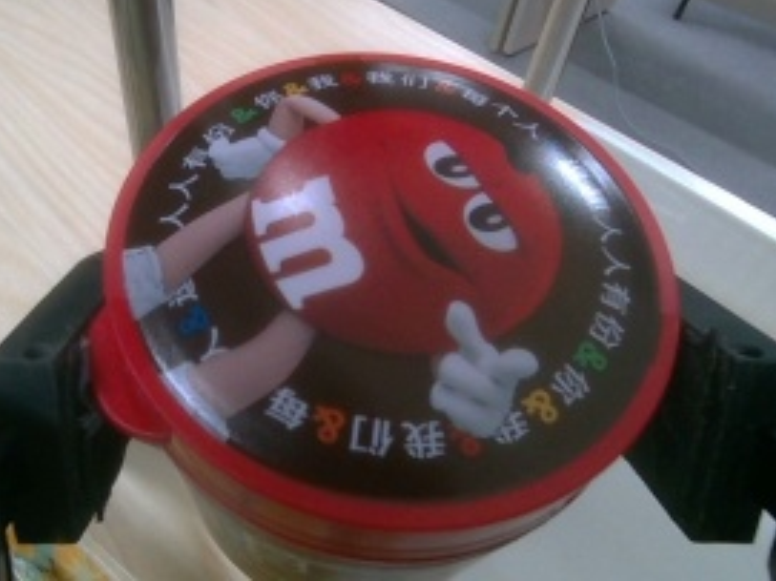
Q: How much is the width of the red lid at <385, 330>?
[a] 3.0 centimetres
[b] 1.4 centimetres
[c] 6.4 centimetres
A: c
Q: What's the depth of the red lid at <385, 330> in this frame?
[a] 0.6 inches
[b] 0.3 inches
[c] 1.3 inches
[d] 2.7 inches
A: d
